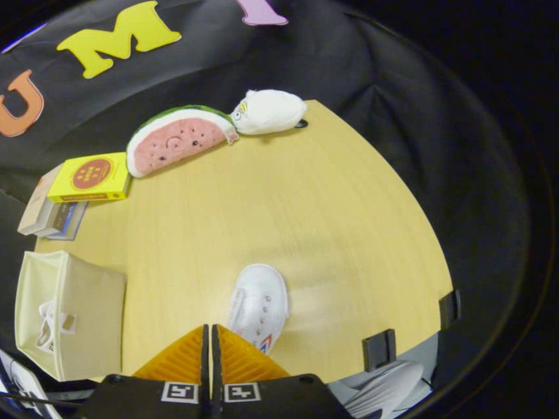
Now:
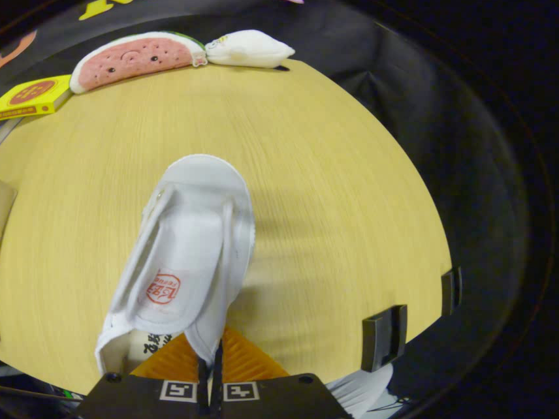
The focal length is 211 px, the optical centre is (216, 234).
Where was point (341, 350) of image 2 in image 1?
[348, 359]
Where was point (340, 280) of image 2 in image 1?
[345, 317]
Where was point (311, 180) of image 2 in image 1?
[329, 253]
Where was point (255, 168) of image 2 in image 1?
[292, 251]
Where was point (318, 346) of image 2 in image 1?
[331, 355]
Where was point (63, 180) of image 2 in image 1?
[163, 264]
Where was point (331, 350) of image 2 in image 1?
[341, 360]
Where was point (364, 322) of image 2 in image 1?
[363, 341]
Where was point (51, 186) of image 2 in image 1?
[154, 268]
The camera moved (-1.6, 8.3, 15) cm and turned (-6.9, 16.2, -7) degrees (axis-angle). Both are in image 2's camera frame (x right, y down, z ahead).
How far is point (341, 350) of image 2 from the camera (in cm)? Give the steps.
Match in image 1: (348, 359)
Lens distortion: too large to triangulate
Estimated depth ≈ 15.0 cm
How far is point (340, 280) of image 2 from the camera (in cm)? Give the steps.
Match in image 1: (345, 317)
Lens distortion: too large to triangulate
Estimated depth ≈ 17.5 cm
